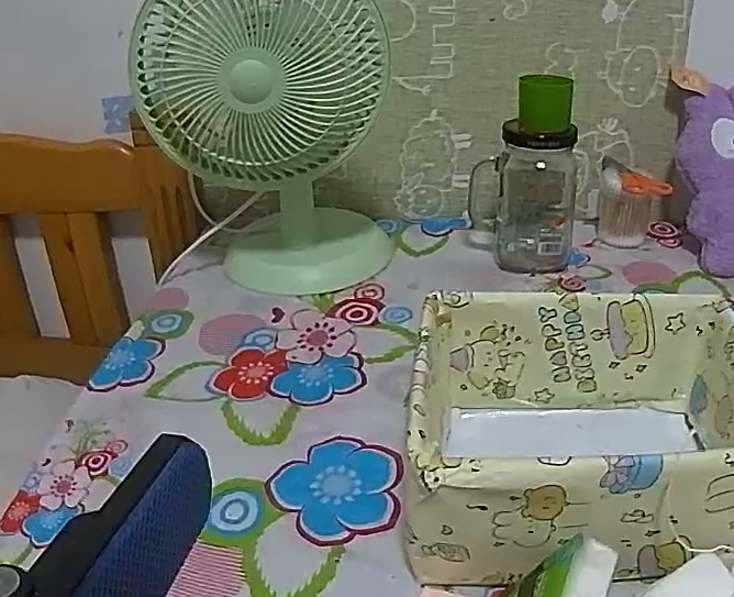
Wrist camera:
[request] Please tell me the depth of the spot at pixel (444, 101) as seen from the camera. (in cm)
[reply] 72.0 cm
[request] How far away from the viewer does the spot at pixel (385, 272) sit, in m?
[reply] 0.669 m
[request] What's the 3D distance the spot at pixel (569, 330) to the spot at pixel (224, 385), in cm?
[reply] 26.3 cm
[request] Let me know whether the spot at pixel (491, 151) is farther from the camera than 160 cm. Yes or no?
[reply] No
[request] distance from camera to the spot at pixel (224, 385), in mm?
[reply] 515 mm
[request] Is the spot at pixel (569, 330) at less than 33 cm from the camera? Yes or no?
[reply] No
